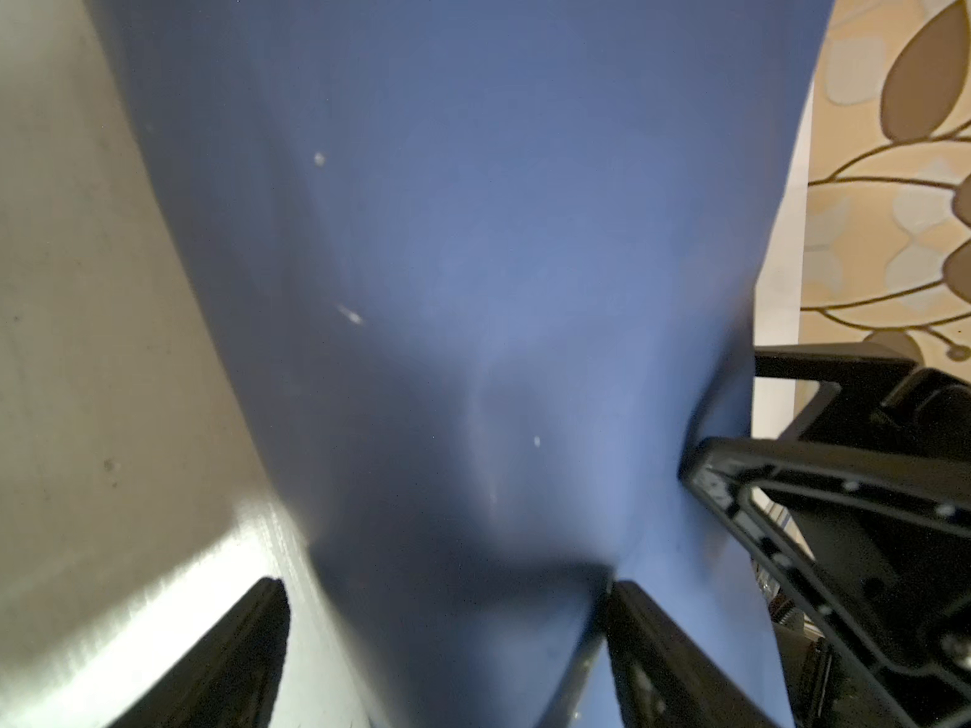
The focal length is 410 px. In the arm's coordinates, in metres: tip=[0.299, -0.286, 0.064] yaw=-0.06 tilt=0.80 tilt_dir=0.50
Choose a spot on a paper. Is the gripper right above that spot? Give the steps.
Paper: at (464, 257)
Going straight down, the gripper lands at: (346, 528)
Gap right in the picture ~ -0.023 m (measured parallel to the ground, though from here the point appears right of the landing spot)
Gap up in the picture ~ 0.067 m
Picture right, in the arm's axes = (cos(yaw), sin(yaw)) = (cos(-0.06), sin(-0.06)) = (0.998, -0.060)
Picture up, in the arm's axes = (-sin(yaw), cos(yaw)) = (0.060, 0.998)
Move = gap right * picture right + gap up * picture up = -0.023 * (0.998, -0.060) + 0.067 * (0.060, 0.998) = (-0.019, 0.068) m
Target = tip + move = (0.299, -0.286) + (-0.019, 0.068) = (0.280, -0.218) m
Distance to move = sqrt((-0.019)**2 + 0.068**2) = 0.071 m
Lined up (within 0.02 m)? 0.071 >= 0.02, so no
